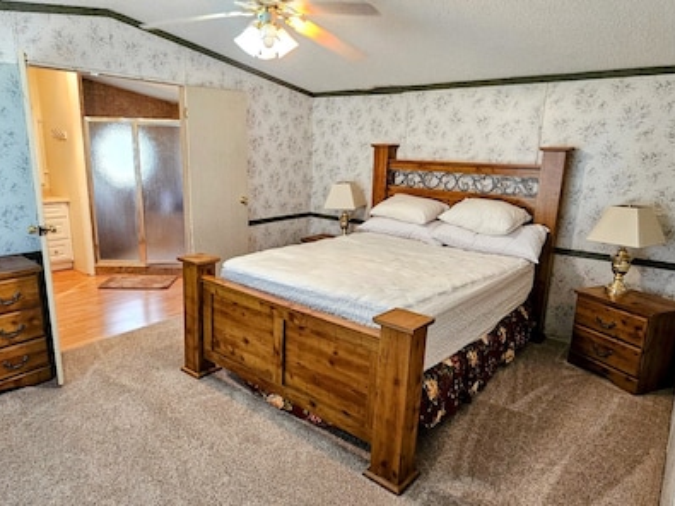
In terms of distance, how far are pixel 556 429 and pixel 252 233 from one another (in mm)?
3088

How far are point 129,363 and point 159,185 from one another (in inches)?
106

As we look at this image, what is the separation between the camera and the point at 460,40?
118 inches

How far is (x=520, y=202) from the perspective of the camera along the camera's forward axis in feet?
12.1

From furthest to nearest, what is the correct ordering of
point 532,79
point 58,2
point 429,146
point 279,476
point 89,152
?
point 89,152 → point 429,146 → point 532,79 → point 58,2 → point 279,476

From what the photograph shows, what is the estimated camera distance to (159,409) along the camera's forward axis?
2519 millimetres

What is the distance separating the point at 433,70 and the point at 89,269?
4.09 m

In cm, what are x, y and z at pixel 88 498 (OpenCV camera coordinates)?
(-104, 102, 188)

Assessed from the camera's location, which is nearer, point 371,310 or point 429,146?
point 371,310

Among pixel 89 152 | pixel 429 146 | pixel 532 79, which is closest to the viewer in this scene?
pixel 532 79

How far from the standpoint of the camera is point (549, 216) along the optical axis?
3.51 m

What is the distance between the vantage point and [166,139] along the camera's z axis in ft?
16.6

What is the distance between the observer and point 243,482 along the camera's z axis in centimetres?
201

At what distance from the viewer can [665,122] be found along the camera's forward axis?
3.07 m

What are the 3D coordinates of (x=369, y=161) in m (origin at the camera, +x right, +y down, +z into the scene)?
(0.31, -0.89, 4.55)

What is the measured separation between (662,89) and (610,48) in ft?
1.65

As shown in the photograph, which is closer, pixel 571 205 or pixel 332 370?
pixel 332 370

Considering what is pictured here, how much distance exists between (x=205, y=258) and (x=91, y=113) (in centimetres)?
315

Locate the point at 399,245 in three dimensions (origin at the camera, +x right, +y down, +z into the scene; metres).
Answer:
(0.46, -0.06, 3.59)

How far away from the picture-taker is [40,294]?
8.55 feet

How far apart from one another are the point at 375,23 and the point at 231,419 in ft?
8.12

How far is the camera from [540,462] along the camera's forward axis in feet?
7.30
